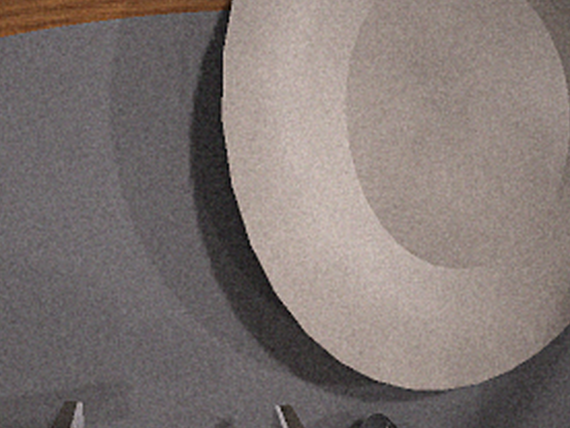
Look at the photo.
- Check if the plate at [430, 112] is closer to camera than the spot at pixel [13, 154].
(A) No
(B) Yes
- (A)
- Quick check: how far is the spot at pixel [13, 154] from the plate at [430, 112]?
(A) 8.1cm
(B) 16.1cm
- (B)
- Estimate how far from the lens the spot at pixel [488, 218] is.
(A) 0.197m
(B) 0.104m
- (A)
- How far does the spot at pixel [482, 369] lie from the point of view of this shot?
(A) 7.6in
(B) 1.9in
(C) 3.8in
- (A)
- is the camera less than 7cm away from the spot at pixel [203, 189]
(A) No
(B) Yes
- (A)
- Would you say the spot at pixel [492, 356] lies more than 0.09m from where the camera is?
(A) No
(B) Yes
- (B)
